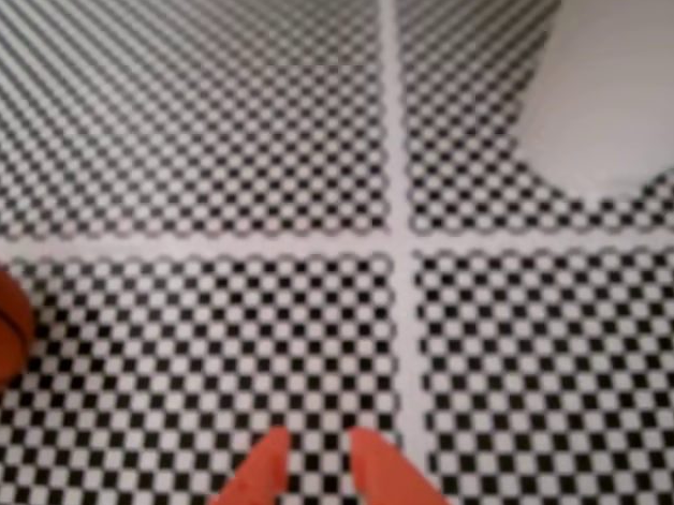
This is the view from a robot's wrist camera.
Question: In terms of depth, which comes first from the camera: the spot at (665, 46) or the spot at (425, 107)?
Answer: Of the spot at (665, 46) and the spot at (425, 107), the shallower in depth is the spot at (665, 46).

